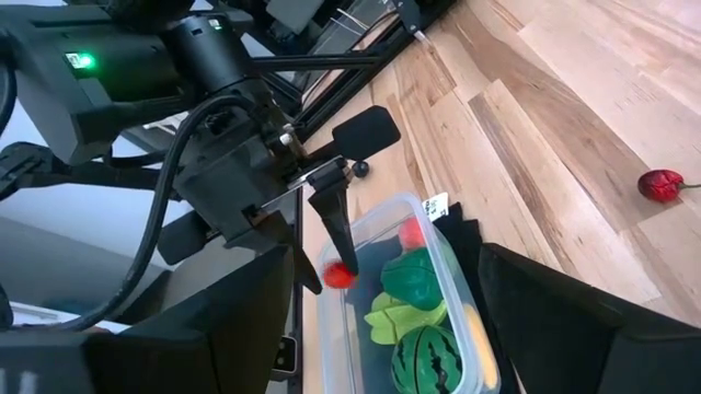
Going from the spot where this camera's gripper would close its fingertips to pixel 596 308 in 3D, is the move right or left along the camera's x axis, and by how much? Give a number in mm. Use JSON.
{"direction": "right", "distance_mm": 34}

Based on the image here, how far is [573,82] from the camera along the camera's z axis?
334 millimetres

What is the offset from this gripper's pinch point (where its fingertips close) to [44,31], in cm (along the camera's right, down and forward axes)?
(-14.1, -8.8, 3.8)

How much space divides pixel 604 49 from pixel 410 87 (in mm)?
254

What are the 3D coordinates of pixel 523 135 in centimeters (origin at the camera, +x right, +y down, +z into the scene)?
(16.1, -6.2, 34.8)

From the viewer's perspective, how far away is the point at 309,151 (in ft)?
2.210

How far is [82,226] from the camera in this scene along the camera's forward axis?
9.389ft

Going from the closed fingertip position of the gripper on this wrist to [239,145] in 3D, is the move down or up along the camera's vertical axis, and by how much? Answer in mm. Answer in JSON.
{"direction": "up", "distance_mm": 49}

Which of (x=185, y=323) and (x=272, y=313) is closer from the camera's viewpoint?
(x=185, y=323)

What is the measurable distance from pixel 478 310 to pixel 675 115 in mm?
207

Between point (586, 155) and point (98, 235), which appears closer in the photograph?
point (586, 155)

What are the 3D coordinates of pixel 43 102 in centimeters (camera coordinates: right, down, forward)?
(-14.0, -4.3, 15.7)

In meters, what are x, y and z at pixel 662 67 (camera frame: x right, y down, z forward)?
(0.243, -0.105, 0.283)

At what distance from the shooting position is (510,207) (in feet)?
1.059

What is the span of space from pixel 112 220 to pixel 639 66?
3441mm

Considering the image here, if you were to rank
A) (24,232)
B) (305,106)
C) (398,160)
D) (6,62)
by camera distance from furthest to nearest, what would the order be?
(24,232) > (305,106) > (398,160) > (6,62)

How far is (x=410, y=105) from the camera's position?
0.508 meters

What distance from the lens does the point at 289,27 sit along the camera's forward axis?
39.20 inches

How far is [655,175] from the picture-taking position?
9.42 inches

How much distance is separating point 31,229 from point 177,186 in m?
3.563

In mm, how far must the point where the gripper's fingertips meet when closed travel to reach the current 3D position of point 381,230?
218

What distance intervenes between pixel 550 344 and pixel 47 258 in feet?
12.339

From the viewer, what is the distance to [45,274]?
278.3cm

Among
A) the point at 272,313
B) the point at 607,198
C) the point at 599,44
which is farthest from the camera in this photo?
the point at 599,44

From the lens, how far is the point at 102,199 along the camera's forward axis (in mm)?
2702

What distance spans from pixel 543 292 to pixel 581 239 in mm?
234

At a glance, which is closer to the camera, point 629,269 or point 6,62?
point 6,62
